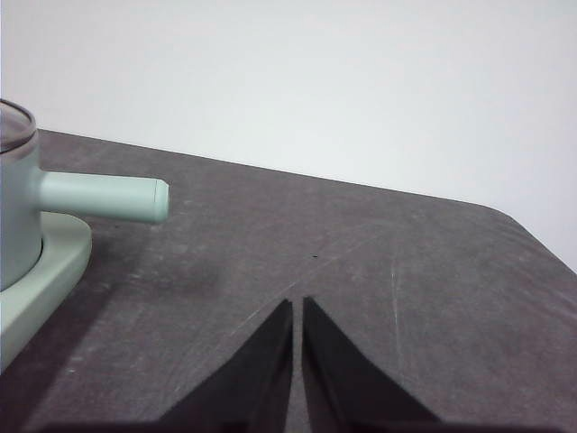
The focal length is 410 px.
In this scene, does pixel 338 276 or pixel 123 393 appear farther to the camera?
pixel 338 276

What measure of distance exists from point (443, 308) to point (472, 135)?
0.40 metres

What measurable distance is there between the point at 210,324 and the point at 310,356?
0.26 metres

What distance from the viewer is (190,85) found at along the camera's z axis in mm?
680

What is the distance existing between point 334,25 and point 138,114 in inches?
14.11

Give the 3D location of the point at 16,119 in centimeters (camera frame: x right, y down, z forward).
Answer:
(-18.4, -6.3, 26.9)

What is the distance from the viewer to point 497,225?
70.0 cm

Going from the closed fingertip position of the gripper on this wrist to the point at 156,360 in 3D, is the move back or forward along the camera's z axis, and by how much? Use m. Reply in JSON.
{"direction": "forward", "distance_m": 0.174}

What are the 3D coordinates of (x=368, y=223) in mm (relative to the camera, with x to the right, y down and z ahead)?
(107, 12, 601)

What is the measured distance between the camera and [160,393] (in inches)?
10.74

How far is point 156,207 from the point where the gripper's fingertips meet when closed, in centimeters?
18.1

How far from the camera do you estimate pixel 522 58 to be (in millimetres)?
663

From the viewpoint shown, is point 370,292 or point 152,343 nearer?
point 152,343

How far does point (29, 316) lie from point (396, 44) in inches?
24.31

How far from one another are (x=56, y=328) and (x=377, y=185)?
0.57 m

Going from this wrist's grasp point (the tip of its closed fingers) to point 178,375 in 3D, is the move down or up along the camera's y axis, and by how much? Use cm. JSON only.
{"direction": "down", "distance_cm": 8.4}

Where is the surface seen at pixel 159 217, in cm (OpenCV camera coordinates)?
(-9.3, 0.2, 27.7)

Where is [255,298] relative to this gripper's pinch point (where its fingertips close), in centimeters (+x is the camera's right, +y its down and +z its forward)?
(-3.9, 4.9, 26.3)

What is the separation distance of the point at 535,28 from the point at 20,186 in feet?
2.40

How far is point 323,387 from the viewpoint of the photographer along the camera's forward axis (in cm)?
8.4

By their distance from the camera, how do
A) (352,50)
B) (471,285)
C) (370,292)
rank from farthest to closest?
(352,50) > (471,285) > (370,292)

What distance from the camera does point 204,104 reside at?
0.69 meters

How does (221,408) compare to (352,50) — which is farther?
(352,50)

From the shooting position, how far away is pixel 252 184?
655mm

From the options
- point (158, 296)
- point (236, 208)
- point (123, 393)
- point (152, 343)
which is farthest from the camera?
point (236, 208)

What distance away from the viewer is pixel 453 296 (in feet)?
1.51

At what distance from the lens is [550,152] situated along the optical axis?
0.73 m
